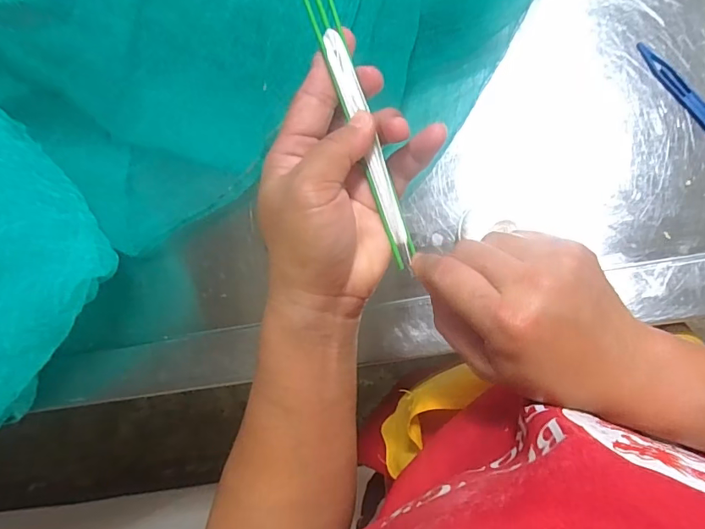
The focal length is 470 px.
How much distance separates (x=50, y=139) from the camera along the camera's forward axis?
56.1 cm

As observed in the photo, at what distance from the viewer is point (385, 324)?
1.390 feet

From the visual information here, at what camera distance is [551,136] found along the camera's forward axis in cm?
42.9

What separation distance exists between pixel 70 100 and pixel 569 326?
0.537m

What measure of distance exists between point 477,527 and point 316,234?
146 mm

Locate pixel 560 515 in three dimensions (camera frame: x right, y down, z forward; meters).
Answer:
(0.066, 0.079, 0.136)

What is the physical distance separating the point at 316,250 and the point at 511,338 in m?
0.102

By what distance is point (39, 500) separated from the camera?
1.378 meters

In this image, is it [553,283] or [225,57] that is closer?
[553,283]

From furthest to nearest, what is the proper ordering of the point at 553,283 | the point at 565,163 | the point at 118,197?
the point at 118,197
the point at 565,163
the point at 553,283

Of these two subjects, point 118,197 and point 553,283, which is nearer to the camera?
point 553,283

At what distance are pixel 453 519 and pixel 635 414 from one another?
0.378 ft

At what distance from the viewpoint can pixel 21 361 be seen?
44.7 cm

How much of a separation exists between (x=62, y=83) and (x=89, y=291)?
215 mm

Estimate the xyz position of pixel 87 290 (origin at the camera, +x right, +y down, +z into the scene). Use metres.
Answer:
(-0.239, 0.027, 0.474)

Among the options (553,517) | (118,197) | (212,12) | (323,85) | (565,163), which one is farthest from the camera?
(118,197)

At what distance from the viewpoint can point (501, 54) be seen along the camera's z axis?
1.448 feet

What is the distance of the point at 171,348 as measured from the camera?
479 millimetres

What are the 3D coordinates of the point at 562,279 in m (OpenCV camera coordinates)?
(0.096, 0.007, 0.202)

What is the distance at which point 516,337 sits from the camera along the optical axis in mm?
197

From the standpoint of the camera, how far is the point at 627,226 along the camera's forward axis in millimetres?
392

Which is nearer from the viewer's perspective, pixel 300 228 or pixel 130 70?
pixel 300 228

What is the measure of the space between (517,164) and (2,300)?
0.470 meters
